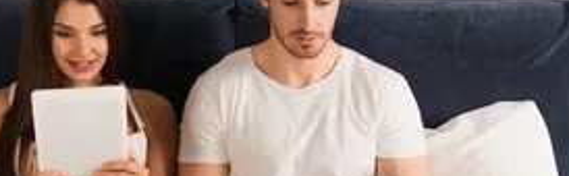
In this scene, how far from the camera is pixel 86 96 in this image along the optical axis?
1.47m

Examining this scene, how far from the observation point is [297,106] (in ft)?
5.23

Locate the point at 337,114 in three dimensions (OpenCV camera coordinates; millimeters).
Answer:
(82, 42, 1604)

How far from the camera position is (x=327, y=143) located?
160cm

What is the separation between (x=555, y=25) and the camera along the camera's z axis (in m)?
1.83

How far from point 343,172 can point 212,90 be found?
24cm

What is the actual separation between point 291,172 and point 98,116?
325 millimetres

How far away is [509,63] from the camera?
5.98 feet

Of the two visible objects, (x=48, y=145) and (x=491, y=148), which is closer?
(x=48, y=145)

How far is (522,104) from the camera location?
1.81 m

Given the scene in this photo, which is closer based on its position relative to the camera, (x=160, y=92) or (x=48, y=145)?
(x=48, y=145)

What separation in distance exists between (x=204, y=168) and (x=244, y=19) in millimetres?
308

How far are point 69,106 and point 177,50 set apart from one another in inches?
14.1

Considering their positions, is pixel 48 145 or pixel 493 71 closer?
pixel 48 145

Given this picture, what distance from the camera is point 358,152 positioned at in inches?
63.5

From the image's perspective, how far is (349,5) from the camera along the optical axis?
1.81 metres

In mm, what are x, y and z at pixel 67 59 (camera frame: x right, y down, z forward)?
(-331, -44, 1561)

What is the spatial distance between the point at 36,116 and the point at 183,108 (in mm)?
351

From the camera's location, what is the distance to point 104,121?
1483mm

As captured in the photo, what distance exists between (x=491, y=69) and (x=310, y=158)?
0.41m

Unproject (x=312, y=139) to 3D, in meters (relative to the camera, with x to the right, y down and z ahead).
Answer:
(0.04, 0.08, 1.60)
